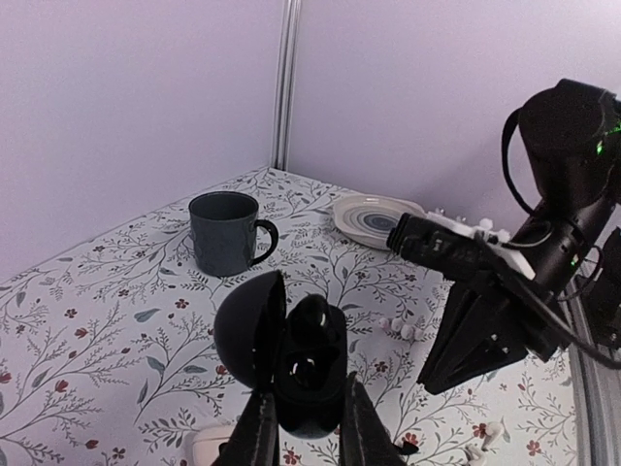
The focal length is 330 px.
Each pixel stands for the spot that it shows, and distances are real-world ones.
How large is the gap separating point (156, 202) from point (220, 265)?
0.815ft

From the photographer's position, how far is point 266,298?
90 mm

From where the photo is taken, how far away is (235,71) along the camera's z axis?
2.065 feet

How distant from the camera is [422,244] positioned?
174 mm

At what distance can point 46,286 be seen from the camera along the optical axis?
1.125 ft

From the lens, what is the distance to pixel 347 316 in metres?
0.381

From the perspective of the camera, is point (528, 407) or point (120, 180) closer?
point (528, 407)

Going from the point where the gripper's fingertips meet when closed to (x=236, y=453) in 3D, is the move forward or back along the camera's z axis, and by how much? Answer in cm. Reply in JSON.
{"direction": "back", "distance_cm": 3.3}

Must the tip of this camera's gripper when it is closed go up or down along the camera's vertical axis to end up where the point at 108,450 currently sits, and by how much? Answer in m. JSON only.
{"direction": "down", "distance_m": 0.128}

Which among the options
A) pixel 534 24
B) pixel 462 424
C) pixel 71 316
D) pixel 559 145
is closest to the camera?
pixel 559 145

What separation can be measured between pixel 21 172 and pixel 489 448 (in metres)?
0.618

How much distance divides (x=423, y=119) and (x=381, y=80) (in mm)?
127

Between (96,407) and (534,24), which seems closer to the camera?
(96,407)

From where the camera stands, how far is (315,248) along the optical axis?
1.680 feet

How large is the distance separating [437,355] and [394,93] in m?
0.606

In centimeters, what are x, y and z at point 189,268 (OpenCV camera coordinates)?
(-16.0, 5.4, 42.9)

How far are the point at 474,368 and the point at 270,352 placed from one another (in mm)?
187

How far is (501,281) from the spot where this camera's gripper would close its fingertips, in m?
0.155

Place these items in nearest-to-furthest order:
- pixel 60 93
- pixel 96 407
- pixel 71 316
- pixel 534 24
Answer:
pixel 96 407 → pixel 71 316 → pixel 60 93 → pixel 534 24

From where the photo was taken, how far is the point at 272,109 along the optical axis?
30.98 inches

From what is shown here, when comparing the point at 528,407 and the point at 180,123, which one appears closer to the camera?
the point at 528,407

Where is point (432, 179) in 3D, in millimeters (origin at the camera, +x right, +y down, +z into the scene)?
(276, -110, 694)

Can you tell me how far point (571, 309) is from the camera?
1.339 ft

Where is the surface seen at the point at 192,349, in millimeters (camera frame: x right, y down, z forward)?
(-117, 122, 309)

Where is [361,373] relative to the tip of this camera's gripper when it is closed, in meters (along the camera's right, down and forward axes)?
(0.053, 0.092, 0.212)

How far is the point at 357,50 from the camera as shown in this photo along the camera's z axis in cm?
66.8

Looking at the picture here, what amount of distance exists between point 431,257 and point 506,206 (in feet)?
1.936
